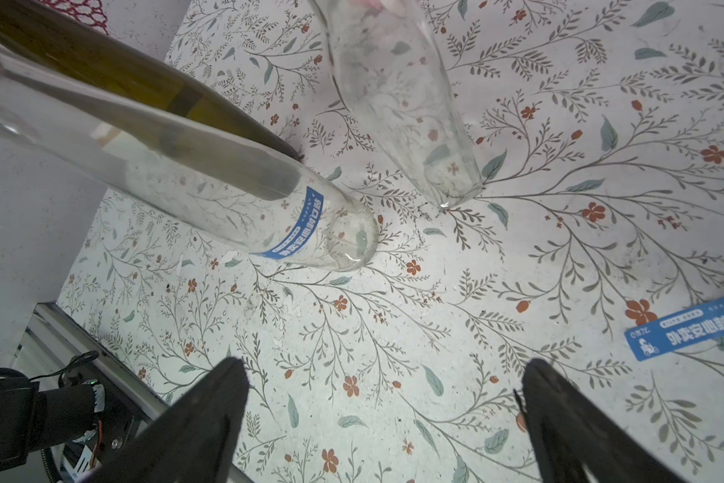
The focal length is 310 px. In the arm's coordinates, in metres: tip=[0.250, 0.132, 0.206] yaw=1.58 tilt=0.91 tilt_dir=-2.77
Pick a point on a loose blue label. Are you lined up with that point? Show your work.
Loose blue label: at (693, 331)
Going straight down, the gripper lands at: (480, 347)
Offset right in the picture ≈ 0.146 m
Offset up in the picture ≈ 0.013 m
Picture right, in the arm's axes = (cos(yaw), sin(yaw)) = (cos(1.58), sin(1.58)) = (-0.009, 1.000)
Picture up, in the arm's axes = (-sin(yaw), cos(yaw)) = (-1.000, -0.009)
Move = offset right × picture right + offset up × picture up = 0.146 × (-0.009, 1.000) + 0.013 × (-1.000, -0.009) = (-0.014, 0.146) m
Target = tip + move = (0.250, 0.132) + (-0.014, 0.146) = (0.236, 0.278) m
Length of the move = √((-0.014)² + 0.146²) = 0.147 m
Lined up (within 0.02 m)? 0.147 ≥ 0.02, so no
